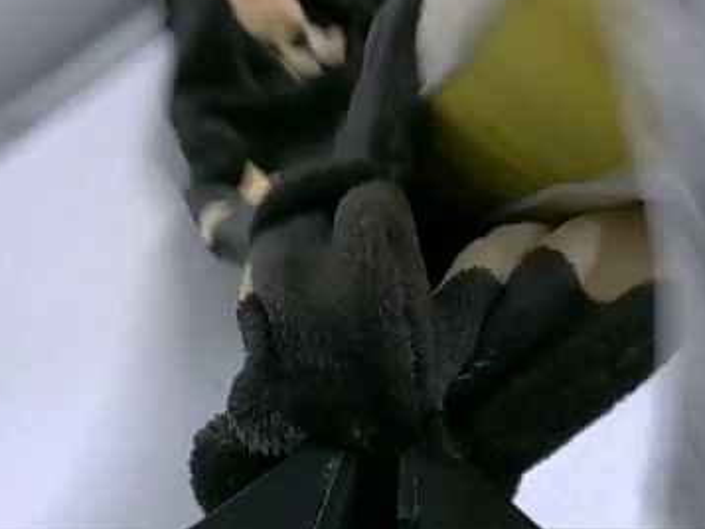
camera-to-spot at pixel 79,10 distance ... 0.56 m
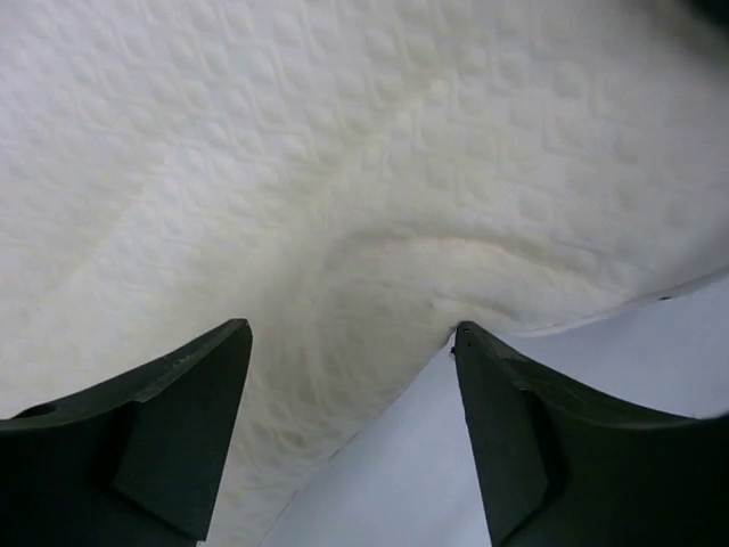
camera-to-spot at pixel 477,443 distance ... 0.11 m
